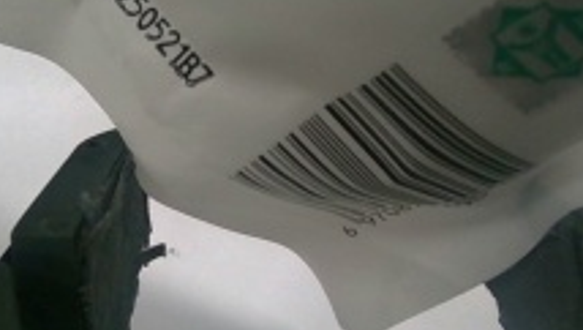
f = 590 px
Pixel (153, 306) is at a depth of 15 centimeters.
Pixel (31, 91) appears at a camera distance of 22 centimeters.
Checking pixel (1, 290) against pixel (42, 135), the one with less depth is pixel (1, 290).
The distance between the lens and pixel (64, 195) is 8 centimeters.
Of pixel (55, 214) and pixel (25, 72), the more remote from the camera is pixel (25, 72).
